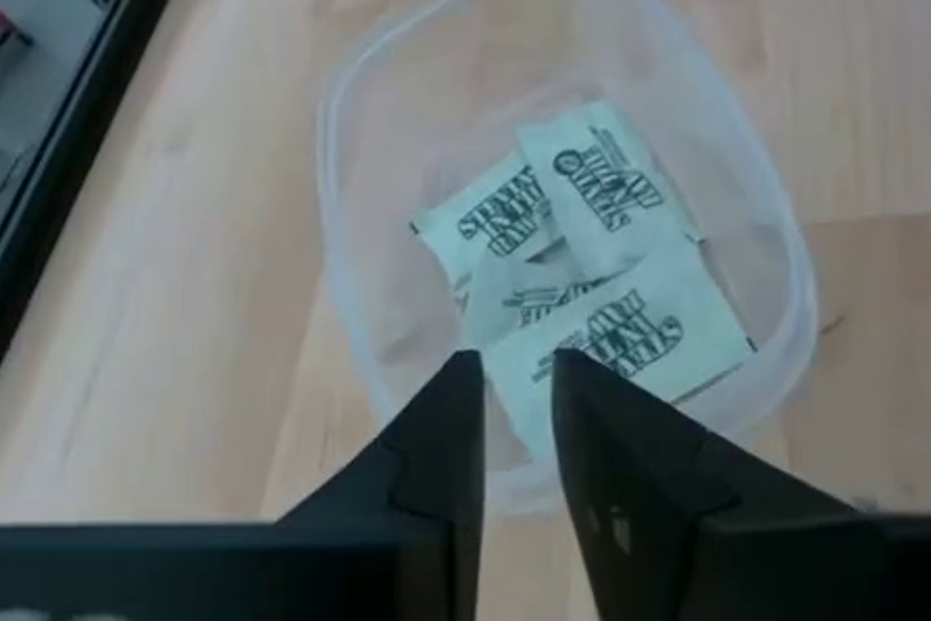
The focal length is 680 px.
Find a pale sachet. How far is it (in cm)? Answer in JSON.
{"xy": [621, 221], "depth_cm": 17.9}
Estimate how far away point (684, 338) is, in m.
0.161
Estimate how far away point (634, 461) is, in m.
0.070
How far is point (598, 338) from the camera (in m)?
0.167
